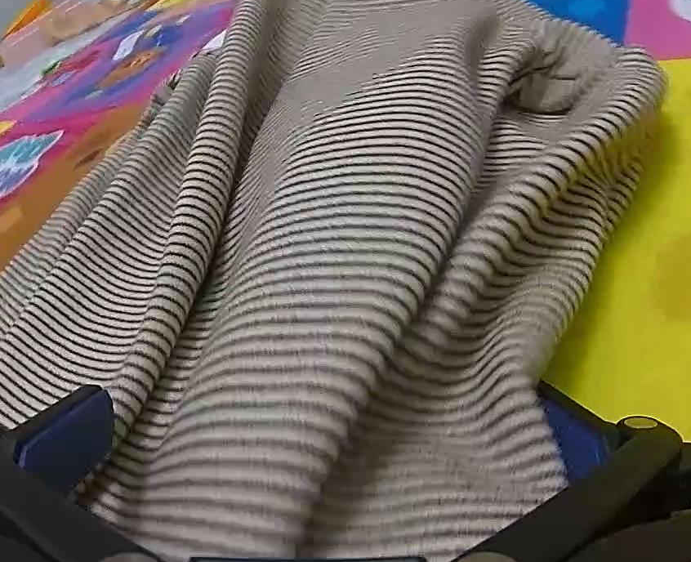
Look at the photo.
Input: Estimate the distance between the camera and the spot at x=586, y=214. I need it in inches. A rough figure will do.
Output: 6
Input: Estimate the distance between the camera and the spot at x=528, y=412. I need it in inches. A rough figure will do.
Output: 5
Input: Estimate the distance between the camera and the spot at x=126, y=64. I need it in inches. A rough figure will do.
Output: 22
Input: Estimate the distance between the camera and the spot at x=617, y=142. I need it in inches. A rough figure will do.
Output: 6
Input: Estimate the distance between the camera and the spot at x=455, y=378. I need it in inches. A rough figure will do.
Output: 5
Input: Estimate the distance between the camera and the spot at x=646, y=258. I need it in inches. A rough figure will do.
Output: 6
